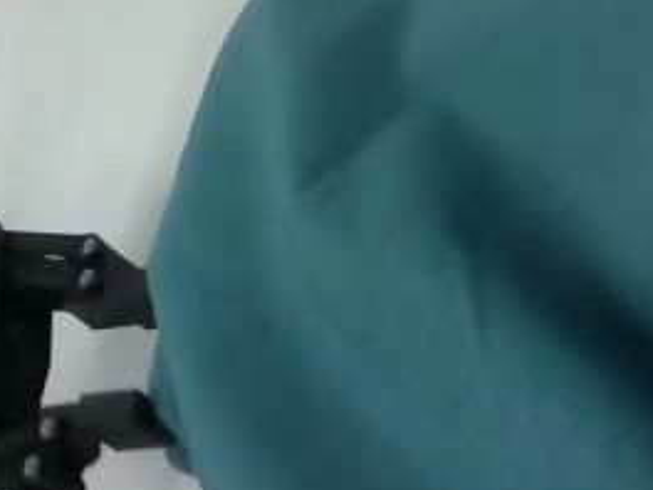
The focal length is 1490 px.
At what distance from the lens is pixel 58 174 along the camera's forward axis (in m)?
0.534

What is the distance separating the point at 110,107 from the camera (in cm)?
51.5

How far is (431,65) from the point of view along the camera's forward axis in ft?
1.139

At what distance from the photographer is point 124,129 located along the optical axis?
0.504m

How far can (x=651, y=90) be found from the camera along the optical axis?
305 millimetres

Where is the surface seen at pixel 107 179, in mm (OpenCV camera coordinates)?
(-74, -22, 505)

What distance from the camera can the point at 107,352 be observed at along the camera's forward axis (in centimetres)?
47.6

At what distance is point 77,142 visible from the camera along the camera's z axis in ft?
1.731

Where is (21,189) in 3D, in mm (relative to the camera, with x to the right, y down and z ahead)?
(-114, -21, 555)

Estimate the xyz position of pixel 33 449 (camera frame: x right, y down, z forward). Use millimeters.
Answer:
(-71, 49, 363)

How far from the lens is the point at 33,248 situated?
1.322 ft

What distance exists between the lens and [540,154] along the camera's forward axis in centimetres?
32.0
